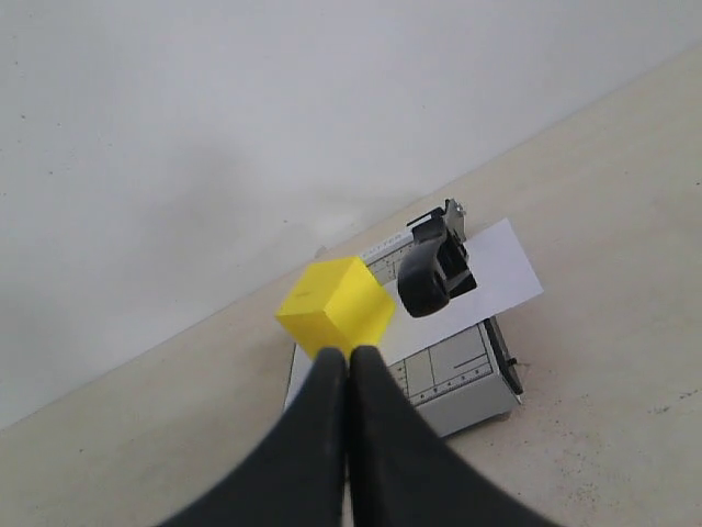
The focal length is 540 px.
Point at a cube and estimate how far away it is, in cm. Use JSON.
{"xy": [337, 306], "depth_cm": 40.3}
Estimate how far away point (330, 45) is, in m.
0.58
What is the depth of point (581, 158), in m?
0.54
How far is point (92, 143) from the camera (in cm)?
63.8
